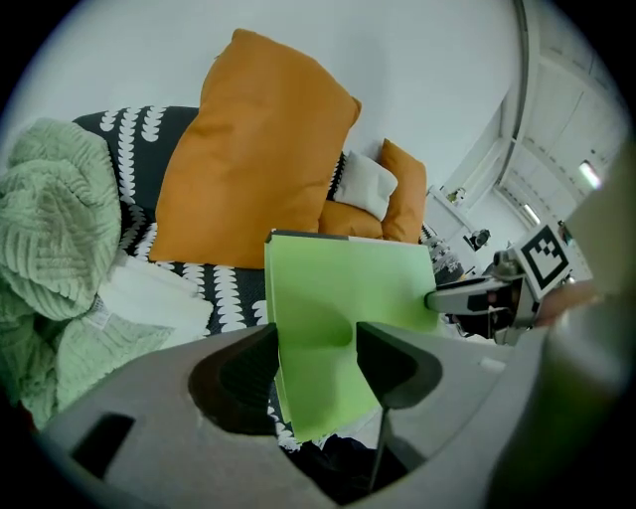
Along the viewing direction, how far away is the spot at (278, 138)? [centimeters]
About 21.1 cm.
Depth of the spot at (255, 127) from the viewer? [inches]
About 7.3 in.
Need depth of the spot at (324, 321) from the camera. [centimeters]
About 9.5 cm.
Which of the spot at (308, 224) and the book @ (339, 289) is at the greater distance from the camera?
The spot at (308, 224).
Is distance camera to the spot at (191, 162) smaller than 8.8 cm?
No.
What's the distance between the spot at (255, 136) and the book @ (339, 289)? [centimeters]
About 25.1 cm.
